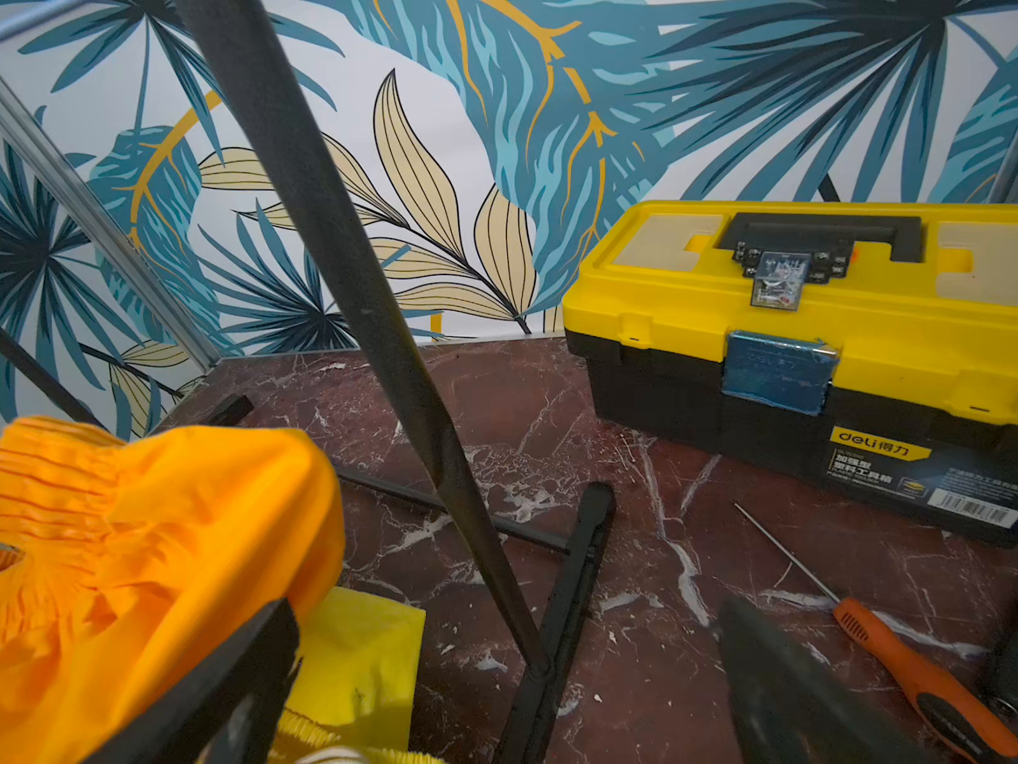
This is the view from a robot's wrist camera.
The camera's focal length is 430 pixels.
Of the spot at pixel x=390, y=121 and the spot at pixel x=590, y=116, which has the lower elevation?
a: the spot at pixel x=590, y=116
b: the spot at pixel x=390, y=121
a: the spot at pixel x=590, y=116
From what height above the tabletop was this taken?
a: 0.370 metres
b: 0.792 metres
a: 0.370 metres
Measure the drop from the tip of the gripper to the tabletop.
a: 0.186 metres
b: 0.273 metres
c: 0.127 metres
b: 0.273 metres
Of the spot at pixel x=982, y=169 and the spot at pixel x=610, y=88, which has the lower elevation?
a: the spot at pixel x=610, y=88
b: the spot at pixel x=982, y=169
b: the spot at pixel x=982, y=169
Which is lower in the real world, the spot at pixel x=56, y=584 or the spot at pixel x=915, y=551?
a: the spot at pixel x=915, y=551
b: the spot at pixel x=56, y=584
a: the spot at pixel x=915, y=551
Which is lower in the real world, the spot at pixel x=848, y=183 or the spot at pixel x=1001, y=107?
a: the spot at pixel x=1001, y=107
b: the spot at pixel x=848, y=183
b: the spot at pixel x=848, y=183
